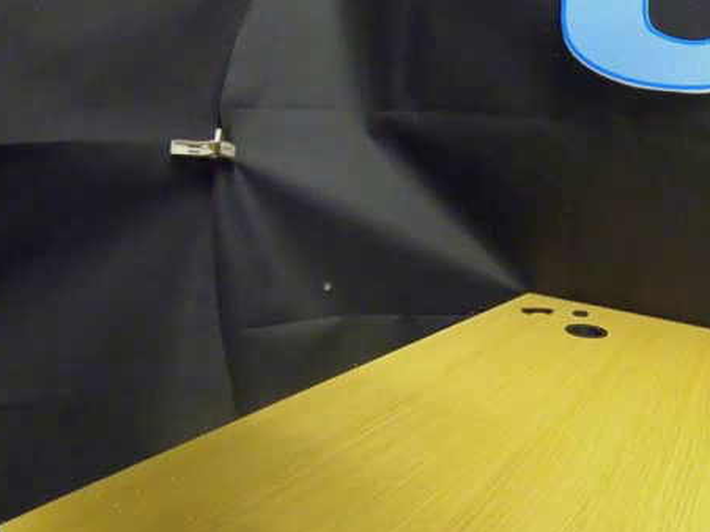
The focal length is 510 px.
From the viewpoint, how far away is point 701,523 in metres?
0.188

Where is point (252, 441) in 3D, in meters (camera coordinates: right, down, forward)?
(-0.079, 0.130, 0.326)

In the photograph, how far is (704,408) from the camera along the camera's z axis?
0.330 meters

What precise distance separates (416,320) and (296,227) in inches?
9.94

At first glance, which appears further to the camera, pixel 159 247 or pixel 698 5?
pixel 159 247

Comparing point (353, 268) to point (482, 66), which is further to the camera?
point (353, 268)

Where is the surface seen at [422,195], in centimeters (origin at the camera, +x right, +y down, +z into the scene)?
(9.9, -12.1, 75.9)

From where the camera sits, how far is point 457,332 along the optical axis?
0.568 m

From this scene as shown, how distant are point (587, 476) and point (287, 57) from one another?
738mm

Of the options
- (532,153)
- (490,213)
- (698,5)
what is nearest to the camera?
(698,5)

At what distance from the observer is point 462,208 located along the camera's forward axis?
29.15 inches

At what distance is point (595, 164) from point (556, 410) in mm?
402

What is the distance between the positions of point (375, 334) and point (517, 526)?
1.903ft

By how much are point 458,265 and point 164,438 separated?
53.8 cm

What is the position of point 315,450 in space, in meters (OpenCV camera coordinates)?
(-0.033, 0.133, 0.310)

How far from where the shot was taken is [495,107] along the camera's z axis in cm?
65.7

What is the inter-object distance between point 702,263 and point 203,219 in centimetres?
68.3

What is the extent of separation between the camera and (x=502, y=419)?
1.129 feet

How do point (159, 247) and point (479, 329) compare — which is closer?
point (479, 329)

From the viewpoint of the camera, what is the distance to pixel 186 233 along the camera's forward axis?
0.684 meters

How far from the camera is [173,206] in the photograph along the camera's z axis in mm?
671

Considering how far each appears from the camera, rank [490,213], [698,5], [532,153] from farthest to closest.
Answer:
[490,213] > [532,153] > [698,5]

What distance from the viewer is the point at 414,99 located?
0.730 metres
